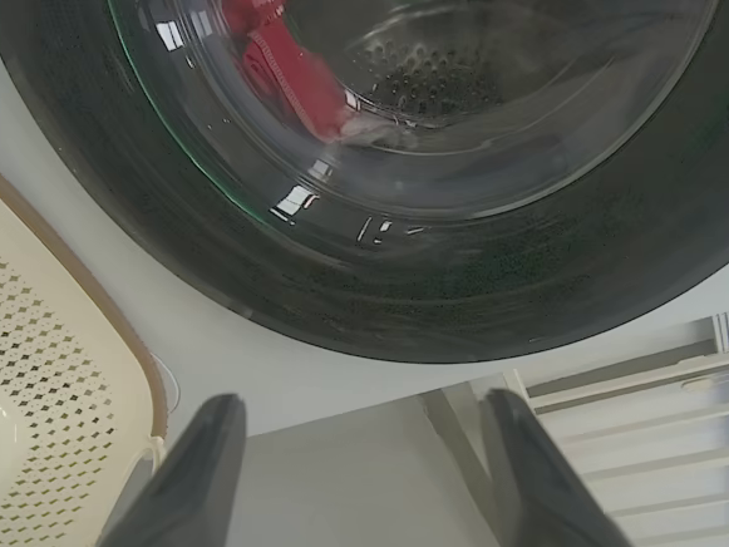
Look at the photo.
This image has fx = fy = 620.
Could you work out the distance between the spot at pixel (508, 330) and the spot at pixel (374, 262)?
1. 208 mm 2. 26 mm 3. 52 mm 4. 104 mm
4
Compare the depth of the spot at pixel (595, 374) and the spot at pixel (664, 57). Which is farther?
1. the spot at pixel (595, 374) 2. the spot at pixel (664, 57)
1
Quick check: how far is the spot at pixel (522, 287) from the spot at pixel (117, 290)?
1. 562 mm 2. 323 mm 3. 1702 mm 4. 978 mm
2
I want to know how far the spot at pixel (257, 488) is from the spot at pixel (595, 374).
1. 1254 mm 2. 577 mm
1
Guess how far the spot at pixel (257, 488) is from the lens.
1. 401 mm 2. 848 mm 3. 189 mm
2
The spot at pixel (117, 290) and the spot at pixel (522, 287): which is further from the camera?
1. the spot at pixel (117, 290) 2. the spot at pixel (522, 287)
1
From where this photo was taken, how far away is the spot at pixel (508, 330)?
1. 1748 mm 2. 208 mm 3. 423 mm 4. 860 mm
3
